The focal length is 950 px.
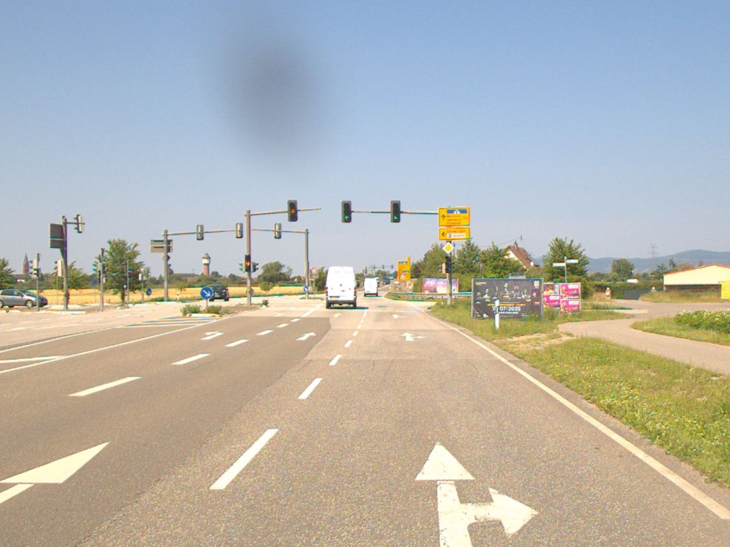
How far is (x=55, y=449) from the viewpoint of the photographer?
927cm

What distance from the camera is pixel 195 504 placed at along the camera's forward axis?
6.84 meters

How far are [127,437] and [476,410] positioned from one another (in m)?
4.26

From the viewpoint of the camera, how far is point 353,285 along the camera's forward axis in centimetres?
6140

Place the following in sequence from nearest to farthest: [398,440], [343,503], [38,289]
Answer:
[343,503]
[398,440]
[38,289]

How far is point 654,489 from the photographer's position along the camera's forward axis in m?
7.08

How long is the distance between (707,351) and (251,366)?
11.5m

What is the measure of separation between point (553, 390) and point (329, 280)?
4749 cm

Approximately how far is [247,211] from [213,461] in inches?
2310

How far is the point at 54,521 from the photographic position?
21.0 feet

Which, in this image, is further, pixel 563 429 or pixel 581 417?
pixel 581 417

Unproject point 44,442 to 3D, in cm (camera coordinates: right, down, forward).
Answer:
(-311, 157, 958)

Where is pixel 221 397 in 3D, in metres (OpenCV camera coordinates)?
(-1.99, 1.65, 13.49)

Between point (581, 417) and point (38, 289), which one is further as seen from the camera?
point (38, 289)

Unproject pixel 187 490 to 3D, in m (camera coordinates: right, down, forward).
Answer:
(-1.32, 1.55, 7.29)

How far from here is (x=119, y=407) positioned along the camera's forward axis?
12379 mm

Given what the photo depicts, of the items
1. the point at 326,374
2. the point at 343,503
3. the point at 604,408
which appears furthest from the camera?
the point at 326,374

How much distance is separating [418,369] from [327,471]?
1027 cm

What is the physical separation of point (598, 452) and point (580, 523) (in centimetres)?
264

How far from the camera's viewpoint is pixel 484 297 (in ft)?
142

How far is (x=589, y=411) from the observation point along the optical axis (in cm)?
1164

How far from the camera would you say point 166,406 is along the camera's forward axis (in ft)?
41.3

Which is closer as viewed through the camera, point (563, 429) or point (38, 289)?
point (563, 429)
